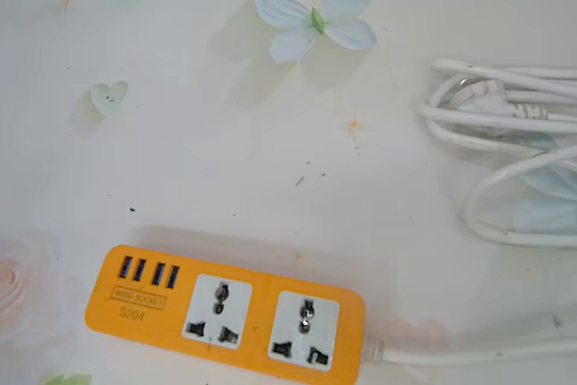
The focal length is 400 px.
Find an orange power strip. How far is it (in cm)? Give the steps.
Pixel: (277, 326)
Edge pixels: (97, 281), (362, 345)
Apparent size = √((362 − 97)² + (345 − 281)²) = 273 px
Actual size ≈ 15.8 cm
Distance = focal length × actual size ÷ apparent size = 400 × 15.8 ÷ 273 = 23.2 cm
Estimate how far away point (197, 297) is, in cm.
22.8
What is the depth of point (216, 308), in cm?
22.5
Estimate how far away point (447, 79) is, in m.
0.28
